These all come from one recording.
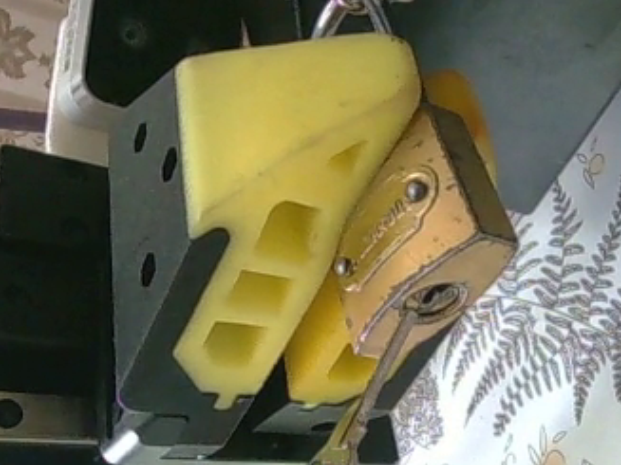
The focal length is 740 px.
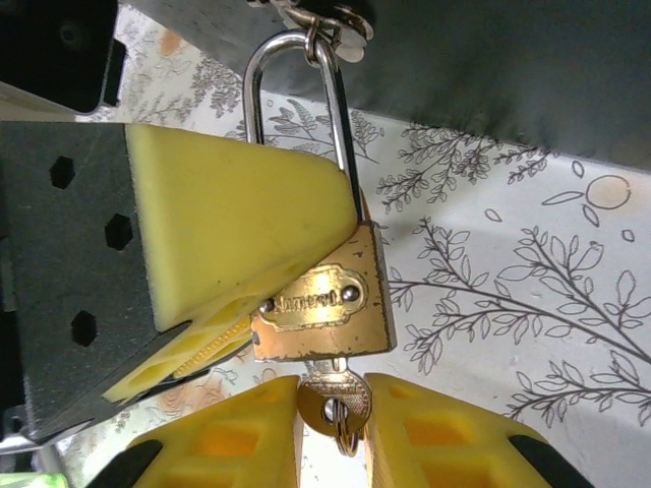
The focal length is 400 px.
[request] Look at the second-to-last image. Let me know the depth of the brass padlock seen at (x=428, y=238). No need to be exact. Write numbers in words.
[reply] ten centimetres
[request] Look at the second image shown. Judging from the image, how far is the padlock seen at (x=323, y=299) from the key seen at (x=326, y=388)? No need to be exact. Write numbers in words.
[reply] two centimetres
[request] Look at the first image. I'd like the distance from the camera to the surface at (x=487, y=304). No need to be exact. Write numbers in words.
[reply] thirty centimetres
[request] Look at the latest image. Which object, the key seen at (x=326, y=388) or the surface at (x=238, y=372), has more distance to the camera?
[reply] the surface at (x=238, y=372)
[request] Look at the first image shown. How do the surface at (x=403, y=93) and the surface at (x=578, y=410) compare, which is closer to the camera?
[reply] the surface at (x=403, y=93)
